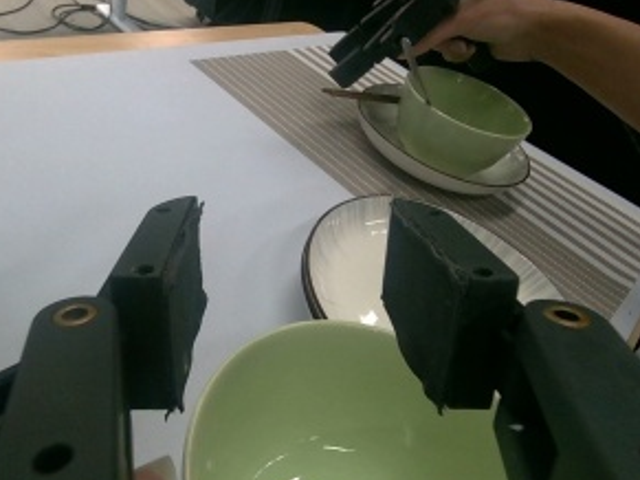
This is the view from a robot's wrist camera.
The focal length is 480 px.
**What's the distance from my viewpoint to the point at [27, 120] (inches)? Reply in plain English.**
The camera sees the point at [27, 120] at a depth of 13.6 inches.

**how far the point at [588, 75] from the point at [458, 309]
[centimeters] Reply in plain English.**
Going straight from the point at [588, 75] to the point at [458, 309] covers 41.5 centimeters.

